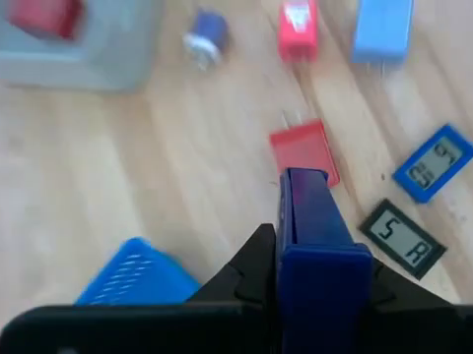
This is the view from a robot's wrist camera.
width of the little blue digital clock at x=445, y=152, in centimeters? The little blue digital clock at x=445, y=152: about 3.4 cm.
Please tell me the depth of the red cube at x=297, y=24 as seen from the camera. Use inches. Depth: 10.6 in.
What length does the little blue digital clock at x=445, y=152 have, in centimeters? Looks like 6.4 cm.
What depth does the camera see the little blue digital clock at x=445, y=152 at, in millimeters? The camera is 262 mm from the little blue digital clock at x=445, y=152.
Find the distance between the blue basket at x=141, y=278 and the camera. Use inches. 11.3 in.
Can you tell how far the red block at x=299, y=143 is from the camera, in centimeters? The depth is 26.4 cm.
